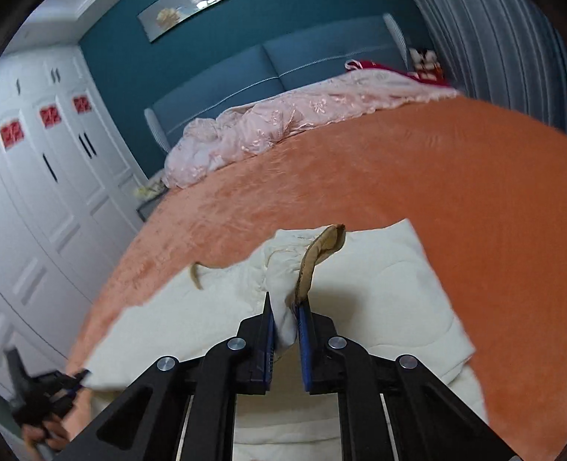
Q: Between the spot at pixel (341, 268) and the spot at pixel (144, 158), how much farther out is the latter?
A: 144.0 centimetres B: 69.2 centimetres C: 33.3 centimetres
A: A
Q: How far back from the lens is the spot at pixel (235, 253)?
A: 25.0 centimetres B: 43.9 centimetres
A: B
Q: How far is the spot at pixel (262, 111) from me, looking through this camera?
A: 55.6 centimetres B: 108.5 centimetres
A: B
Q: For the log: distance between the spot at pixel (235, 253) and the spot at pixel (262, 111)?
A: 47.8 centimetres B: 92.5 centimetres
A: B
